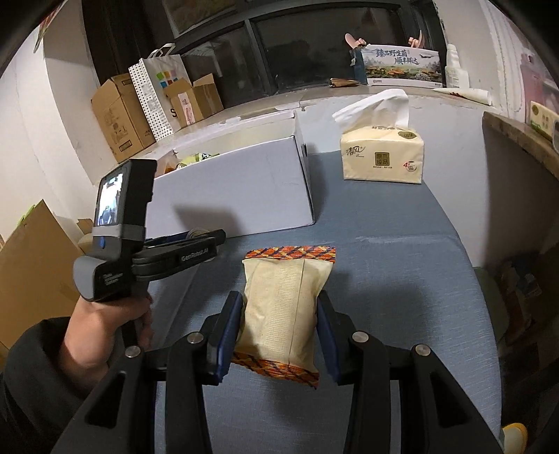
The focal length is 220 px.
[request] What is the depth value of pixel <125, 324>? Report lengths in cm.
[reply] 14.5 cm
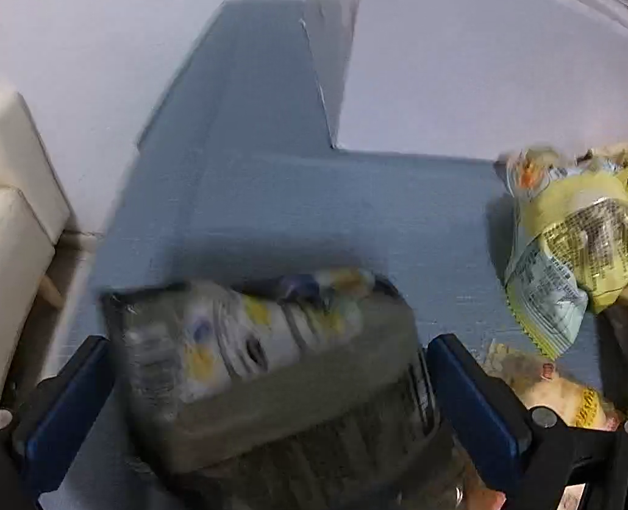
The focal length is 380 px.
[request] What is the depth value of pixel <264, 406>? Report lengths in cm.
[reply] 8.8 cm
